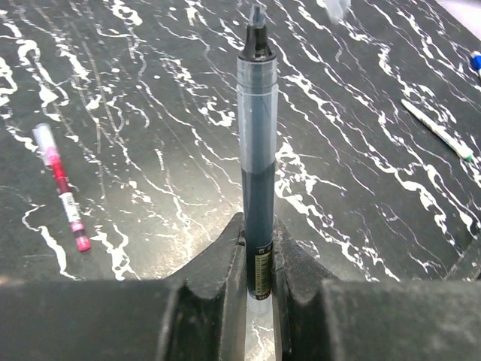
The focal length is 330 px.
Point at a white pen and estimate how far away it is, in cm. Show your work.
Position in the image: (464, 152)
Edges: (404, 99), (472, 160)
Size in pixels = √((472 - 404)² + (160 - 99)²) = 91 px
Actual size ≈ 13.3 cm
Depth = focal length × actual size / size in pixels = 330 × 13.3 / 91 = 48.2 cm
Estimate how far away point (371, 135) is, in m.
0.448
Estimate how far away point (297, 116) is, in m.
0.431
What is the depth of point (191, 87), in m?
0.409
